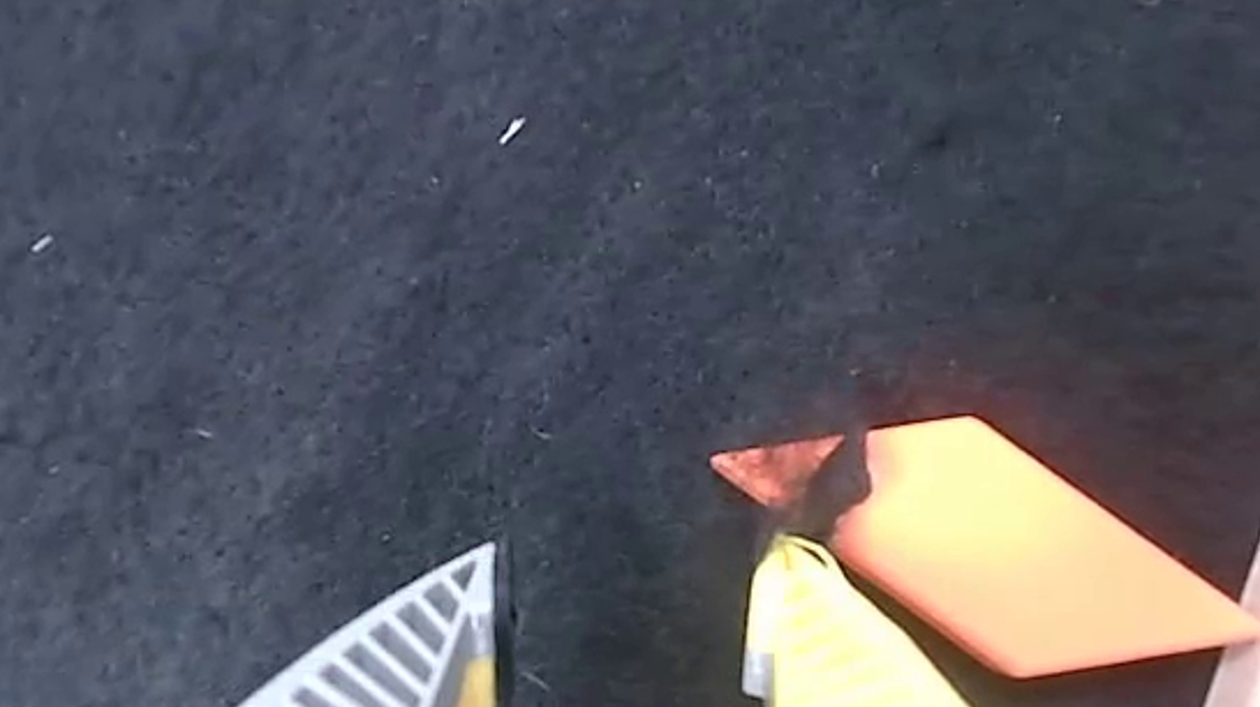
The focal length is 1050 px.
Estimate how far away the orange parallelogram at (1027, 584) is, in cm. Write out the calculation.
Actual span ≈ 2.6 cm
Endpoints: (977, 655), (1090, 497)
Span in pixels = √((1090 − 977)² + (655 − 497)²) = 194 px
Distance from the camera = focal length × actual span ÷ span in pixels = 1050 × 2.6 ÷ 194 = 14.1 cm
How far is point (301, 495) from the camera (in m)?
0.142
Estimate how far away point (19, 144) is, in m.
0.144
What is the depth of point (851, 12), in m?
0.145
